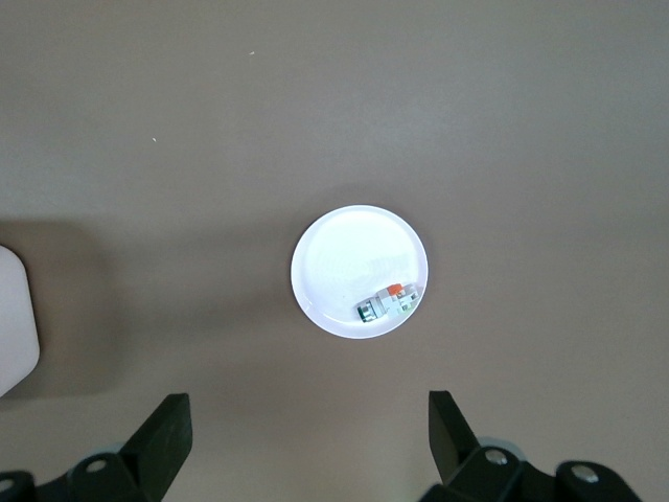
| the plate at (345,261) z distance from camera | 55.4 cm |
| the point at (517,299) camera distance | 57.5 cm |
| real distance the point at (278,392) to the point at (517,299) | 37.1 cm |
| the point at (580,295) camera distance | 57.6 cm |
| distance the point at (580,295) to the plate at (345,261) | 34.2 cm |
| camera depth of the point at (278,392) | 59.1 cm |
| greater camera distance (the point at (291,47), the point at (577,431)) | the point at (577,431) |
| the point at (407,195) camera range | 54.3 cm |
